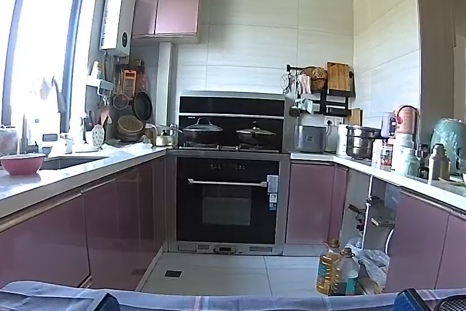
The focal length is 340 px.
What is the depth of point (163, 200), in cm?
249.3
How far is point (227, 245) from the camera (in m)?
2.609
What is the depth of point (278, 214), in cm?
258.0
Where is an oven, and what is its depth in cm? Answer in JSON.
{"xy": [230, 196], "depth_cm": 253.5}
